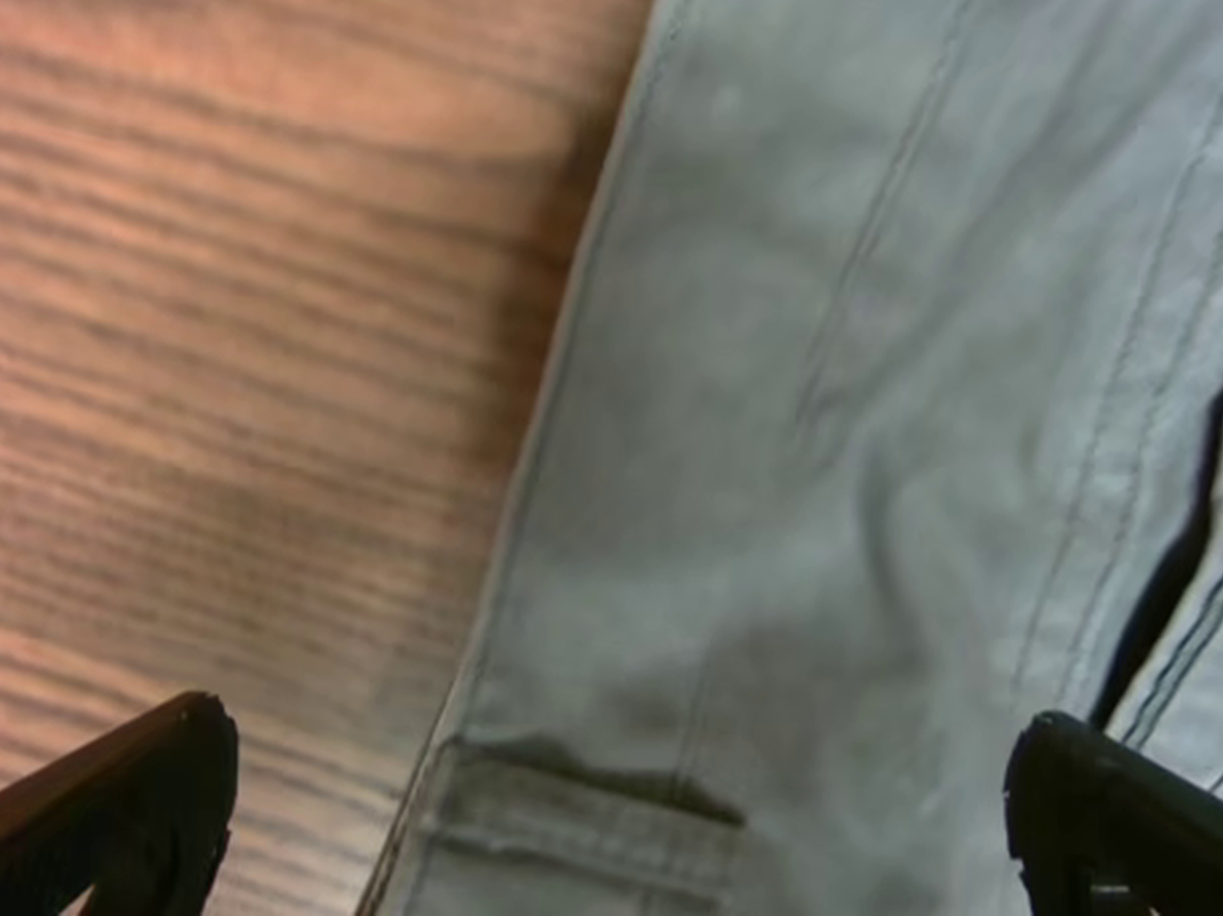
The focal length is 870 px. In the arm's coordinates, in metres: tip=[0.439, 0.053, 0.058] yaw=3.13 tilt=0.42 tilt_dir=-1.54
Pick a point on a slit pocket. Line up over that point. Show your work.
Slit pocket: at (1181, 556)
Spot straight below the gripper: (628, 608)
Gap right in the image ≈ 0.101 m
Gap up in the image ≈ 0.011 m
Image right, in the arm's axes = (cos(yaw), sin(yaw)) = (cos(3.13), sin(3.13)) = (-1.000, 0.012)
Image up, in the arm's axes = (-sin(yaw), cos(yaw)) = (-0.012, -1.000)
Move = gap right × image right + gap up × image up = 0.101 × (-1.000, 0.012) + 0.011 × (-0.012, -1.000) = (-0.101, -0.010) m
New position = tip + move = (0.439, 0.053) + (-0.101, -0.010) = (0.338, 0.043) m
Length of the move = √((-0.101)² + (-0.010)²) = 0.101 m
Already lined up (within 0.02 m)? 0.101 ≥ 0.02, so no
